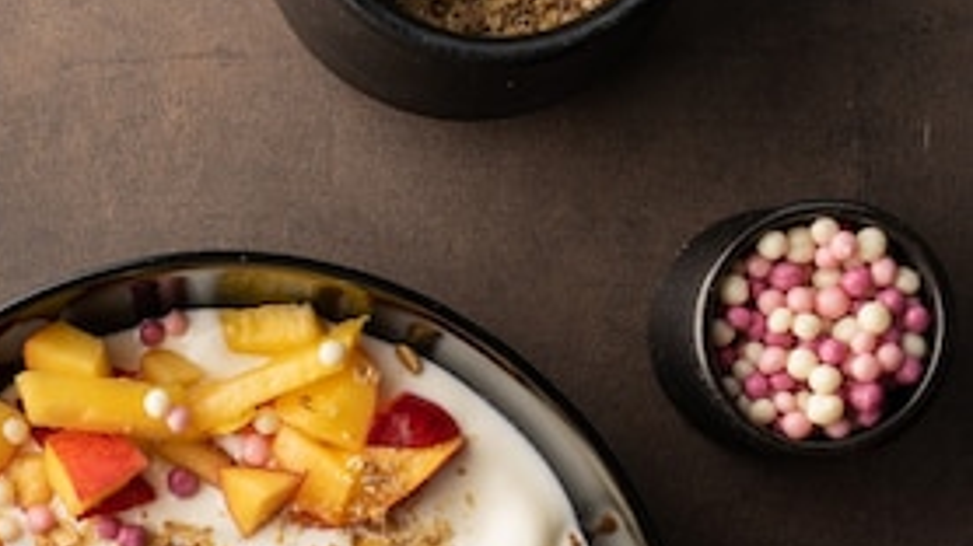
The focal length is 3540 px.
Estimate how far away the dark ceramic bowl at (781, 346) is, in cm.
74.0
